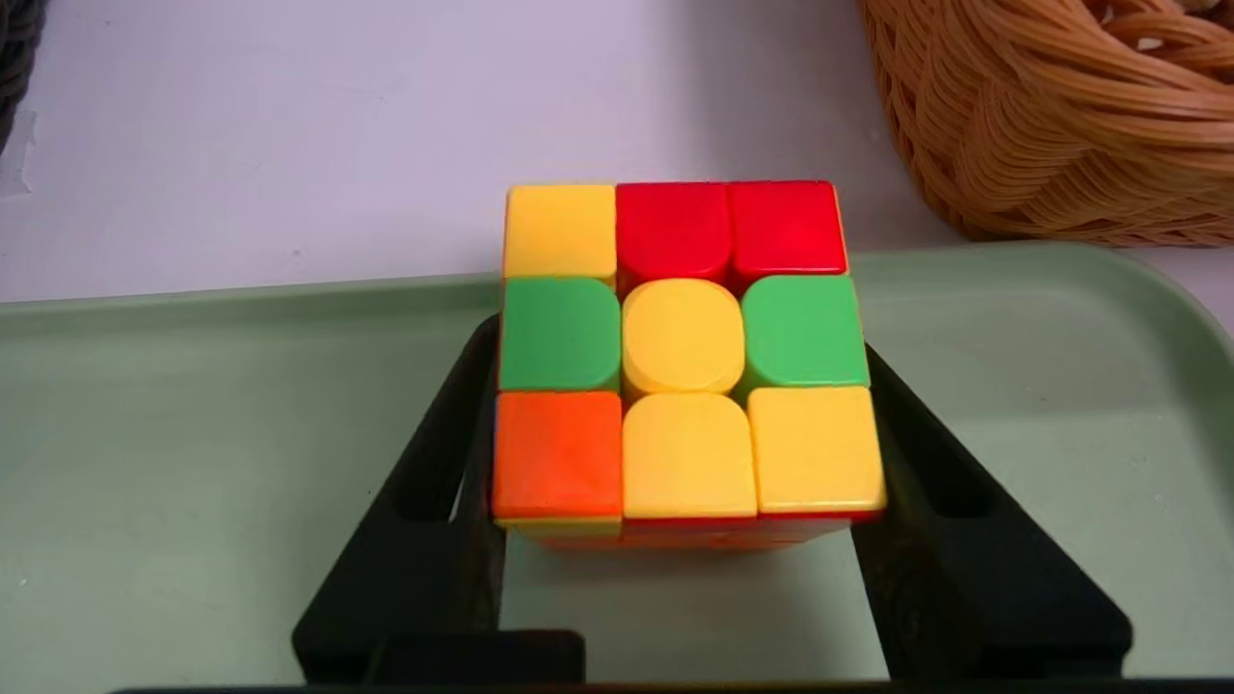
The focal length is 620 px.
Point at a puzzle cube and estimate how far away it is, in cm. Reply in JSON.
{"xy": [653, 466], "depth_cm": 9.1}
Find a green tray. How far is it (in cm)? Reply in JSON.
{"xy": [212, 411], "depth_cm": 15.1}
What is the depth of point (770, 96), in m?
0.195
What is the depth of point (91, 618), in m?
0.132
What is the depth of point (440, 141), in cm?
18.8
